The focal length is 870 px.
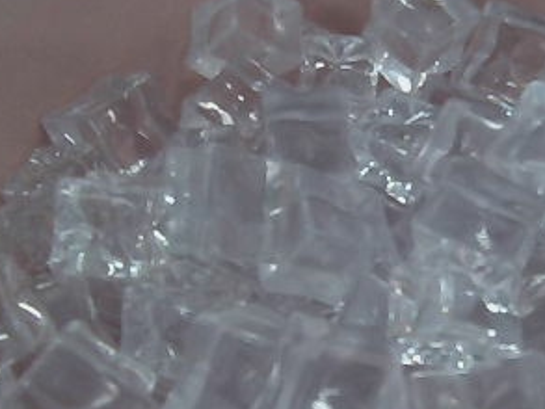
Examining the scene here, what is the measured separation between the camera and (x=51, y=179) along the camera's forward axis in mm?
201

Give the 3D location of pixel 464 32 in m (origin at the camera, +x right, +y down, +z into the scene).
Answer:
(0.048, -0.043, 0.217)

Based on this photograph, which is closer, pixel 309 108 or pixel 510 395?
pixel 510 395

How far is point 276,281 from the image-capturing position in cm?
17.2

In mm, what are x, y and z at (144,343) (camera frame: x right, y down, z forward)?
(-23, 25, 160)

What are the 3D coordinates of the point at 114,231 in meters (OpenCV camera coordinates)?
(-0.031, 0.005, 0.173)

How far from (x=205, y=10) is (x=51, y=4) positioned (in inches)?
1.56

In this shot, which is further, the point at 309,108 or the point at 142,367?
the point at 309,108

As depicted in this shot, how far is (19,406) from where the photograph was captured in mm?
143

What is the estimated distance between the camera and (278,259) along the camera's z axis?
17.5 cm

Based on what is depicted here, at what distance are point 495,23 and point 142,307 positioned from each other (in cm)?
11.9

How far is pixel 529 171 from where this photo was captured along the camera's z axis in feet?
0.549

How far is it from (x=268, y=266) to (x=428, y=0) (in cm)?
8.8

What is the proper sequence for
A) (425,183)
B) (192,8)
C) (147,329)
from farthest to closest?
1. (192,8)
2. (425,183)
3. (147,329)

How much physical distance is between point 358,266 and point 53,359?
0.204 ft

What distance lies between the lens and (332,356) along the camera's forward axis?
14.6 cm

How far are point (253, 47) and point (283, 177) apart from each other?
5.6 centimetres

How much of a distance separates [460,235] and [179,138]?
82 millimetres

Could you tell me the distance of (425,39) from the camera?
216 millimetres

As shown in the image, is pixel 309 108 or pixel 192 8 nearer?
pixel 309 108

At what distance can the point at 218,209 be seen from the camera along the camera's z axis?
0.176 m

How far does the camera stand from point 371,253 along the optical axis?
176mm

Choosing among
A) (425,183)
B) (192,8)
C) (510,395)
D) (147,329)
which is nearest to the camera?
(510,395)
